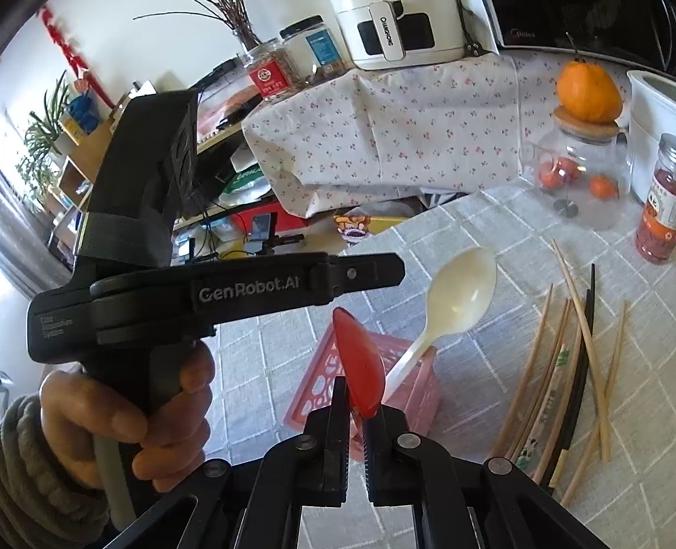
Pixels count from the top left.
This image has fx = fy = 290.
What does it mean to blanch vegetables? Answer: Boil them briefly, then cool them quickly
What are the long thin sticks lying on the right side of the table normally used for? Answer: Picking up food
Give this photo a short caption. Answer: Handheld gripper working at a cloth-covered table
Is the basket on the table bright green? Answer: No, the basket on the table is pink.
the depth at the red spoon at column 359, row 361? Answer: 119 mm.
